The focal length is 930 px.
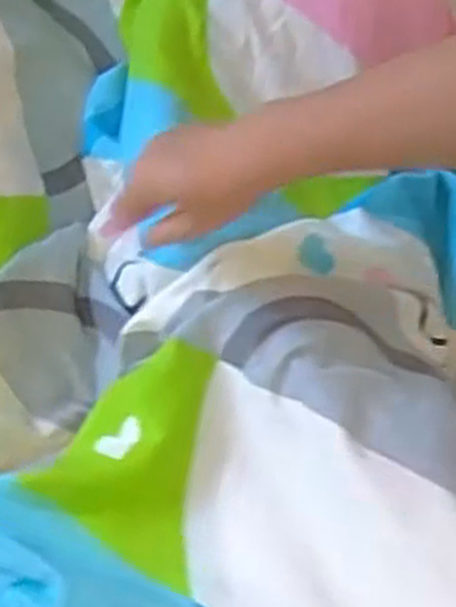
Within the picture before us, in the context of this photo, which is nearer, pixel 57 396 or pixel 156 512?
pixel 156 512

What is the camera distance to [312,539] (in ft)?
2.000

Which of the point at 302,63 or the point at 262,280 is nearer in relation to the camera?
the point at 262,280

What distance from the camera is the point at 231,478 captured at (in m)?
0.649

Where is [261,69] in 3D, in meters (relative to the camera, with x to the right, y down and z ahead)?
(0.030, -0.205, 0.798)

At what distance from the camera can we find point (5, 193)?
30.05 inches

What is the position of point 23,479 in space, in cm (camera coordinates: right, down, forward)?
(-14.2, 12.0, 65.5)

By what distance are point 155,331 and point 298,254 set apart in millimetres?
123

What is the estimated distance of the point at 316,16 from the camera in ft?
2.837

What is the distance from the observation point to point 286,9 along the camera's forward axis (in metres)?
0.806

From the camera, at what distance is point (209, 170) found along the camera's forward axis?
56.1 centimetres

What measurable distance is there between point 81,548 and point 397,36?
1.791 feet

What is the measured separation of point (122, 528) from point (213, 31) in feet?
1.391

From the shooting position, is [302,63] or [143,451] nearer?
[143,451]

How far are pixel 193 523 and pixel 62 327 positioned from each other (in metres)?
0.194

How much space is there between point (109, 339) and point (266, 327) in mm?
161

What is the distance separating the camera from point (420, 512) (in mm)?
582

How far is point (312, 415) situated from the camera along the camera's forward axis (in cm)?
63.5

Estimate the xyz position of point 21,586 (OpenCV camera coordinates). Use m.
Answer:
(-0.138, 0.185, 0.640)

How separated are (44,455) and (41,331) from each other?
9.5cm

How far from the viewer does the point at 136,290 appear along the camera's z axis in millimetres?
751
